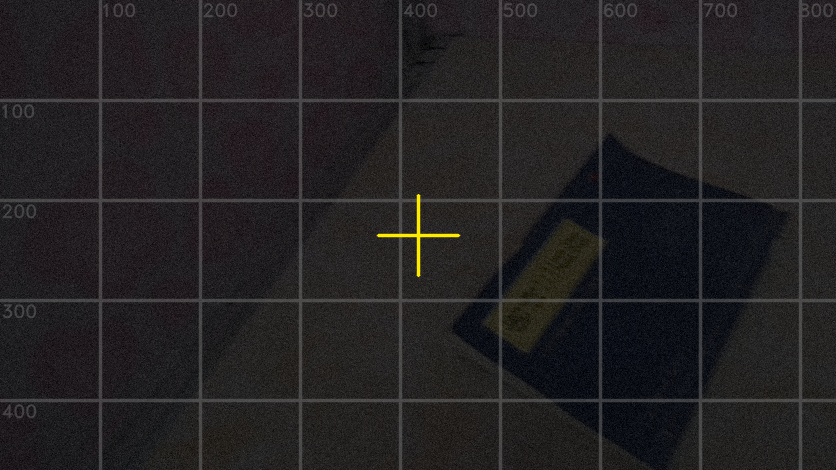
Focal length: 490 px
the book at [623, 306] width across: 5.0 inches.
